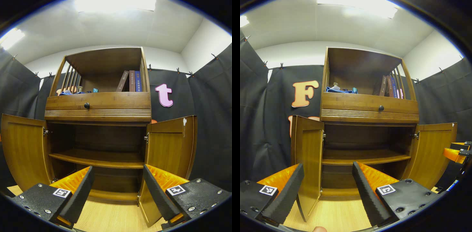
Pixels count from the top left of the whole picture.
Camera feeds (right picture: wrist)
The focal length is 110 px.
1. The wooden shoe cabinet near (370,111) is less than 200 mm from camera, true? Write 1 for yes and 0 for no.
0
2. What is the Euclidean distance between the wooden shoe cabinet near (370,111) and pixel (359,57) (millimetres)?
536
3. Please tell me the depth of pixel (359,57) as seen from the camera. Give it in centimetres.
70.3
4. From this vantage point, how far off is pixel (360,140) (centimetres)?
87.0
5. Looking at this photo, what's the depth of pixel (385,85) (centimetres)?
79.0
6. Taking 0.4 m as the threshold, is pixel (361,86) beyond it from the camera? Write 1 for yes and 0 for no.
1
